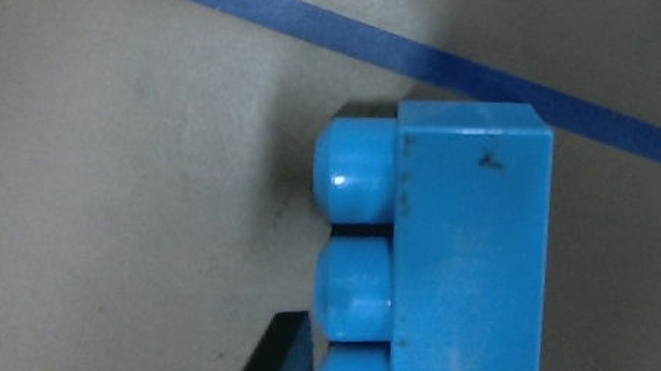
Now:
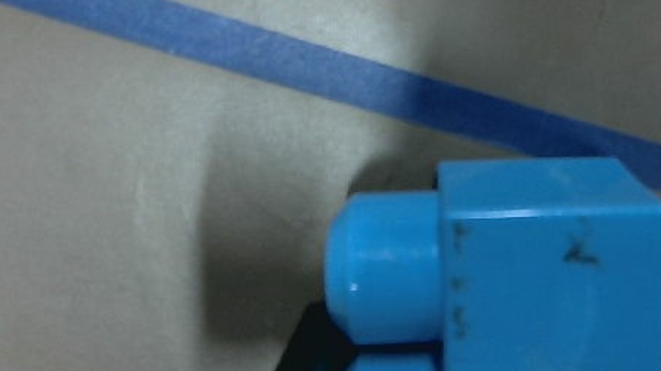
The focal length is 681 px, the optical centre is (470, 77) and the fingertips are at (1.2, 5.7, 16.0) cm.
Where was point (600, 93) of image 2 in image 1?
[532, 56]
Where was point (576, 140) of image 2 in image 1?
[509, 89]
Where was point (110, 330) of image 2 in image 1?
[160, 213]
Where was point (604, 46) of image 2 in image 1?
[535, 21]
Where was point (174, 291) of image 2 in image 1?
[210, 187]
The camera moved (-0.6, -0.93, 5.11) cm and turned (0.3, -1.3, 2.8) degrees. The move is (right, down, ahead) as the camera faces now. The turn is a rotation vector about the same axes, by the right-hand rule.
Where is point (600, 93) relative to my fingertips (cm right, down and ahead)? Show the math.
Same point in image 1: (532, 56)
Lens distortion: small
Without the rotation = (532, 56) rotated by (-0.3, 1.3, -2.8) degrees = (547, 56)
Shift in x = 547 - 600 = -53 px
Pixels from centre = 547 - 470 = 77 px
Depth = (focal length × move right - pixels from centre × move ahead) / shift = (681 × (-0.6) - 77 × 5.11) / (-53) = (-408.6 - 393.47) / (-53) = -802.07 / (-53) = 15.1 cm
Right of the camera = (x - centre x) × depth / focal length = (600 - 470) × 15.1 / 681 = 2.9 cm
Down from the camera = (y - centre y) × depth / focal length = (93 - 77) × 15.1 / 681 = 0.4 cm
Offset = (right, down, depth) - fingertips = (2.9, 0.4, 15.1) - (1.2, 5.7, 16.0) = (1.7, -5.3, -0.9) cm
Is that point where the fingertips would close? no
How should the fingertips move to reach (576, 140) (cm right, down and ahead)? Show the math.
Same point in image 1: (509, 89)
Lens distortion: small
Without the rotation = (509, 89) rotated by (-0.3, 1.3, -2.8) degrees = (525, 90)
Shift in x = 525 - 576 = -51 px
Pixels from centre = 525 - 470 = 55 px
Depth = (focal length × move right - pixels from centre × move ahead) / shift = (681 × (-0.6) - 55 × 5.11) / (-51) = (-408.6 - 281.05) / (-51) = -689.65 / (-51) = 13.5 cm
Right of the camera = (x - centre x) × depth / focal length = (576 - 470) × 13.5 / 681 = 2.1 cm
Down from the camera = (y - centre y) × depth / focal length = (140 - 77) × 13.5 / 681 = 1.2 cm
Offset = (right, down, depth) - fingertips = (2.1, 1.2, 13.5) - (1.2, 5.7, 16.0) = (0.9, -4.5, -2.5) cm
Is that point where the fingertips would close? no
